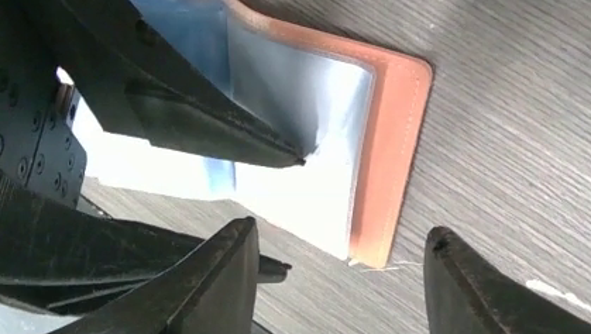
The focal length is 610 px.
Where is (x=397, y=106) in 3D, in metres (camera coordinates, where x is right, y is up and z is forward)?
(0.035, 0.021, 0.209)

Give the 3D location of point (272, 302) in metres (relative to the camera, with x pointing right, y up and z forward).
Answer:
(-0.011, -0.072, 0.326)

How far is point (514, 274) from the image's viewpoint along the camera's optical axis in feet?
0.747

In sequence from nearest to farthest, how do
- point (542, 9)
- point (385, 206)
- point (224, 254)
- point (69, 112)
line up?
point (224, 254), point (542, 9), point (69, 112), point (385, 206)

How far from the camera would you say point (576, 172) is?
18.9cm

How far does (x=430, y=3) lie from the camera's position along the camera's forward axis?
0.184m

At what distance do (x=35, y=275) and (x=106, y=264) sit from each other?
0.022m

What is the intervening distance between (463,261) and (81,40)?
12.0 cm

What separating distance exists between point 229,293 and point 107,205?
0.259m

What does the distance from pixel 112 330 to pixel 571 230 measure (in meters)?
0.168

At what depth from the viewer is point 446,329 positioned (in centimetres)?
11.3

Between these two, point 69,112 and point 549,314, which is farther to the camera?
point 69,112

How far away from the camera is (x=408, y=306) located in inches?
10.65

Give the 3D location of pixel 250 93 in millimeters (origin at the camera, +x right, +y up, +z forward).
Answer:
(-17, 28, 236)

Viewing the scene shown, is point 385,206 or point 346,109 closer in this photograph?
point 346,109

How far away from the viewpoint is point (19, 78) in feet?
0.547

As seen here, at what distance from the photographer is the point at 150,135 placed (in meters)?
0.224

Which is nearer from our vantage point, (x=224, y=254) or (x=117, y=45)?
(x=224, y=254)

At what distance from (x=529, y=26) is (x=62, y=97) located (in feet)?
0.474

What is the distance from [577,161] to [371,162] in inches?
2.89

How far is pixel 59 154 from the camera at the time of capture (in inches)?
8.00

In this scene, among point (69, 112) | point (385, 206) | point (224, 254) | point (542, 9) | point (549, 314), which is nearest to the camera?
point (549, 314)

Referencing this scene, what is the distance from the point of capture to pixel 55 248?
154 mm
